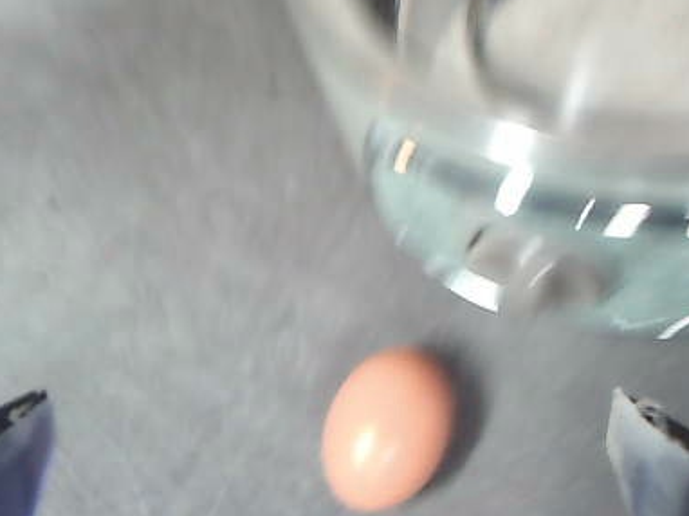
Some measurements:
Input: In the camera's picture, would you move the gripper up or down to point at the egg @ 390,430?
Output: down
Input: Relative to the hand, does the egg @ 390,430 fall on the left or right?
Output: right
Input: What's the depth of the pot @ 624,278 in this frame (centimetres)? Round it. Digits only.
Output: 22
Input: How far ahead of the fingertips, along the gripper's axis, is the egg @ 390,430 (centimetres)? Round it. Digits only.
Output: 12
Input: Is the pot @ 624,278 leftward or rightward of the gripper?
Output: right
